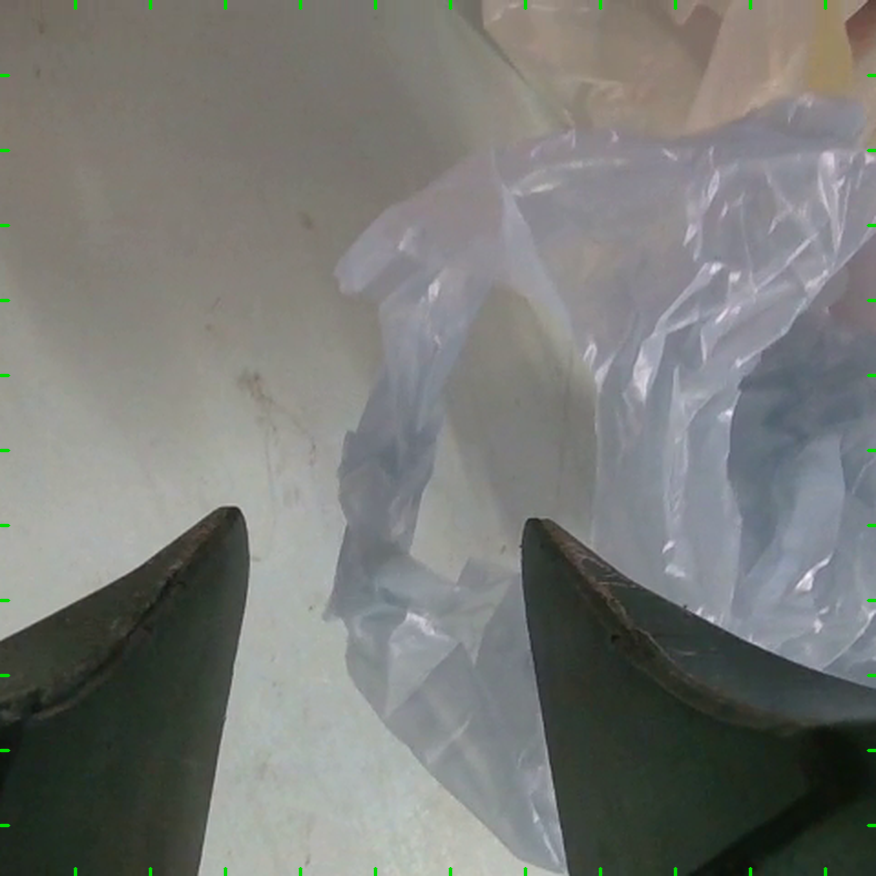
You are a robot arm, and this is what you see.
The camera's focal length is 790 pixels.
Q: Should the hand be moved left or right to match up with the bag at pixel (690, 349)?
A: Right
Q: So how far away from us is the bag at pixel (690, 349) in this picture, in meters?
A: ~0.142 meters
